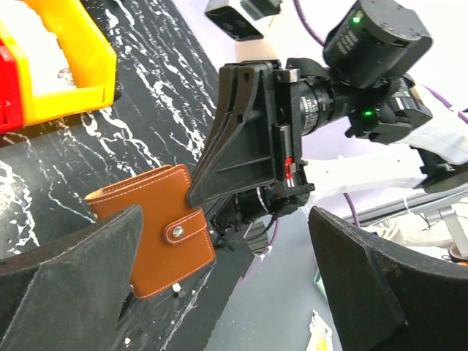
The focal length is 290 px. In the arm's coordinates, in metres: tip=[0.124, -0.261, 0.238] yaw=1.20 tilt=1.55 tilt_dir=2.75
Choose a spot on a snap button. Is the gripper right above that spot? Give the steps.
Snap button: pixel (176, 231)
Spot straight below the gripper: (43, 292)
Offset right in the picture ≈ 0.040 m
Offset up in the picture ≈ 0.034 m
Picture right, in the arm's axes = (cos(yaw), sin(yaw)) = (cos(1.20), sin(1.20)) = (0.362, 0.932)
Picture up, in the arm's axes = (-sin(yaw), cos(yaw)) = (-0.932, 0.362)
Move = offset right × picture right + offset up × picture up = 0.040 × (0.362, 0.932) + 0.034 × (-0.932, 0.362) = (-0.017, 0.050) m
Target = tip + move = (0.124, -0.261) + (-0.017, 0.050) = (0.107, -0.211) m
Distance to move = √((-0.017)² + 0.050²) = 0.053 m
Lined up (within 0.02 m)? 0.053 ≥ 0.02, so no
